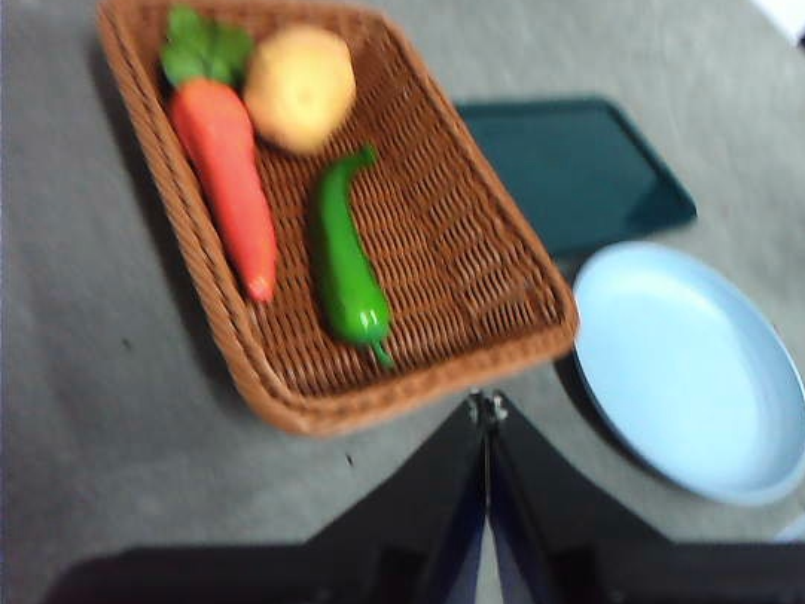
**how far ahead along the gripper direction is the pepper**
0.233 metres

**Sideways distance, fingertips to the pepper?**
0.077 metres left

